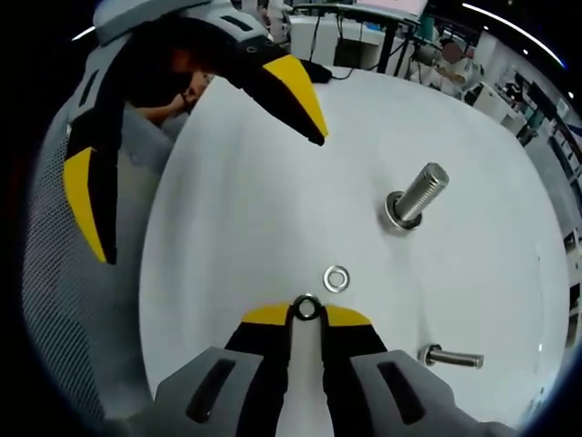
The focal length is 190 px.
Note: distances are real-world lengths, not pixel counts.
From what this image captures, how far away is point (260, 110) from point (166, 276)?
222 mm

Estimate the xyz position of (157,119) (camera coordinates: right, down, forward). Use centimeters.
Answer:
(-49.2, -35.8, 46.8)

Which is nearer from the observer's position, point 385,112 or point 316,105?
point 316,105

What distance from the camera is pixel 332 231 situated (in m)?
0.148

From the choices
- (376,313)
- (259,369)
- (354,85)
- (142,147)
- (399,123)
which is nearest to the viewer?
(259,369)

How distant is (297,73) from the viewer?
74mm

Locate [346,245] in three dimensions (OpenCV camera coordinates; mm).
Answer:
(37, 18, 143)

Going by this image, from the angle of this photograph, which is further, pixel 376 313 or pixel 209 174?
pixel 209 174

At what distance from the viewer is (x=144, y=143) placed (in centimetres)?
15.6

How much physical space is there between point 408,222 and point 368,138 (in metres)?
0.118

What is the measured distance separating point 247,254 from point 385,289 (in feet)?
0.350

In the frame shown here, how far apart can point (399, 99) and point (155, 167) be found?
39.4 cm

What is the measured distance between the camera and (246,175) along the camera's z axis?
0.171m

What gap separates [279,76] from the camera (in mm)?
71

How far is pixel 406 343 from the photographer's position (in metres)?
0.108

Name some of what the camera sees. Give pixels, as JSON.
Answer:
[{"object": "large bolt", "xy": [452, 358]}]

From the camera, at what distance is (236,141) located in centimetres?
19.3

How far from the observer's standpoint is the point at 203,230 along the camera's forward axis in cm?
14.6
